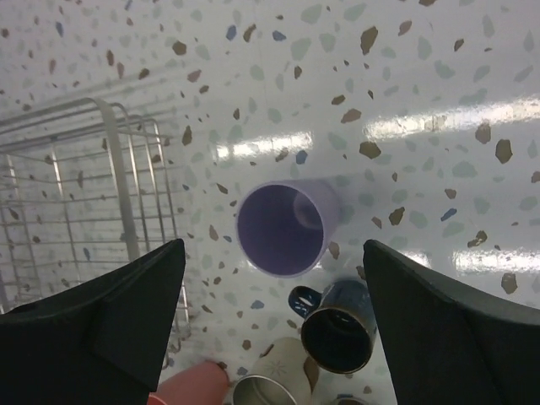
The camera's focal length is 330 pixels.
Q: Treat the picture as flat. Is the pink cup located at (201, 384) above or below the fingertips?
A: below
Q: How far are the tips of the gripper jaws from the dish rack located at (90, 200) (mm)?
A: around 441 millimetres
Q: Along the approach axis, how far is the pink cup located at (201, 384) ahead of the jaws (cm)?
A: around 0.9 centimetres
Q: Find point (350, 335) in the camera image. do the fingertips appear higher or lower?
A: higher
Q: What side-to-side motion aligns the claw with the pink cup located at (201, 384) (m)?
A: left: 0.091 metres
